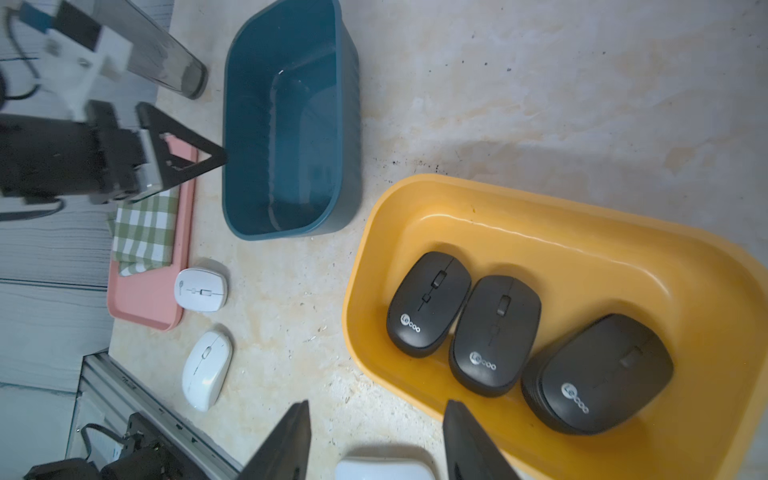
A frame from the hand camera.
**Give the horizontal offset in the image from the fingertips to the matte black mouse at (430, 294).
A) 0.04m left
B) 0.04m right**
B

**how far left-right is the blue bin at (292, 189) relative to the hand
A) 0.11m left
B) 0.11m right**
A

**Compared with the jaws, is the yellow plastic box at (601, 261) on the left or the right?
A) left
B) right**
B

**How far forward along the approach axis does the blue bin sit relative to the gripper's fingertips?
A) 0.28m
B) 1.08m
C) 2.13m
D) 0.55m**
A

